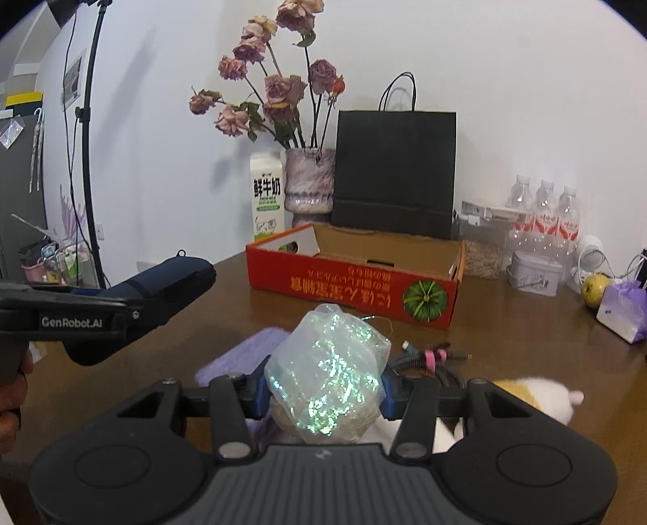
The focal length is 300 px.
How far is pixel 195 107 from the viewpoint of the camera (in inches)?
22.17

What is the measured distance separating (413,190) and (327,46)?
457 mm

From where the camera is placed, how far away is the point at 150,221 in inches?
40.85

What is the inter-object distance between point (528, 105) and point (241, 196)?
80.8 cm

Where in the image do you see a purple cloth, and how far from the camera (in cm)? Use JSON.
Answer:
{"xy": [239, 355], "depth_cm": 25.1}

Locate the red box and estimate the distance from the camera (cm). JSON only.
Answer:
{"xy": [352, 287], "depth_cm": 40.0}

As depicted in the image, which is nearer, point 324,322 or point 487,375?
point 324,322

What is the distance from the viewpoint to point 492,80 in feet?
1.53

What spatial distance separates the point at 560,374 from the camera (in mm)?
267

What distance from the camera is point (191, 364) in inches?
11.68

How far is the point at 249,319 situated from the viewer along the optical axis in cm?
39.5

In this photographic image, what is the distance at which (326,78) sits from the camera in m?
0.45

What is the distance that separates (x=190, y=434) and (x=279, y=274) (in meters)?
0.28

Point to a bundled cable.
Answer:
[429,358]

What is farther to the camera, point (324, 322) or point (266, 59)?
point (266, 59)

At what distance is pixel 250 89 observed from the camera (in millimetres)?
698

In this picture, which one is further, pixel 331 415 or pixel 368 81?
pixel 368 81

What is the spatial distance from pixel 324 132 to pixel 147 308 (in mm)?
646

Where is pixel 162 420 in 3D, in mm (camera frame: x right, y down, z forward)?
(-41, 33, 63)

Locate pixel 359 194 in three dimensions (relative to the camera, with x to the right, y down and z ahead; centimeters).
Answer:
(7.1, -20.1, 59.6)
